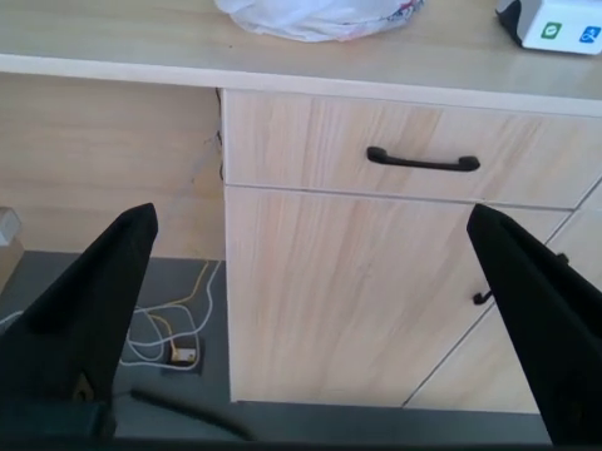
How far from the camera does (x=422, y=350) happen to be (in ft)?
2.680

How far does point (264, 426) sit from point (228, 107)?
2.913ft

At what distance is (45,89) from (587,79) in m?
0.999

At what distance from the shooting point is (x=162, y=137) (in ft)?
3.309

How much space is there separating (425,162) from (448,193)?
0.061 metres

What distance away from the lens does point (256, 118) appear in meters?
0.420

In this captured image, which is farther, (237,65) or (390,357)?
(390,357)

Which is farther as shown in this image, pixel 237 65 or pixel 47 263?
pixel 47 263

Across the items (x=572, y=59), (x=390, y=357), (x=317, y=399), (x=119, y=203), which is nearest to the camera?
(x=572, y=59)

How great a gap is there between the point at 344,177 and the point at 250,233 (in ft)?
0.498

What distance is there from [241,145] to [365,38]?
181mm

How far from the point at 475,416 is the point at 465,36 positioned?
3.147ft

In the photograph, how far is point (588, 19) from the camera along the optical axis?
0.462m

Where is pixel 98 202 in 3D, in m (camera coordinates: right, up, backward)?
(-0.573, 0.065, -1.175)

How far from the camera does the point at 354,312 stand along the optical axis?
2.325ft

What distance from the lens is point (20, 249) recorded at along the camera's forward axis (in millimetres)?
1296

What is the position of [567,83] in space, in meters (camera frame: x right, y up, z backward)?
(0.268, 0.143, -0.433)

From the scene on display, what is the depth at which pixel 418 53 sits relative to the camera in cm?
44.9

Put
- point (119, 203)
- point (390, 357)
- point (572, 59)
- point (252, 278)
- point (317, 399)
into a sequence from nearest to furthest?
1. point (572, 59)
2. point (252, 278)
3. point (390, 357)
4. point (317, 399)
5. point (119, 203)

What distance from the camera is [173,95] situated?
929 millimetres

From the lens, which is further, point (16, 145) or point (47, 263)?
point (47, 263)

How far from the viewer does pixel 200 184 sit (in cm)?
111.8

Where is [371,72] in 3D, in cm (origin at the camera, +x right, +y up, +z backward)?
(6.9, 14.8, -41.1)
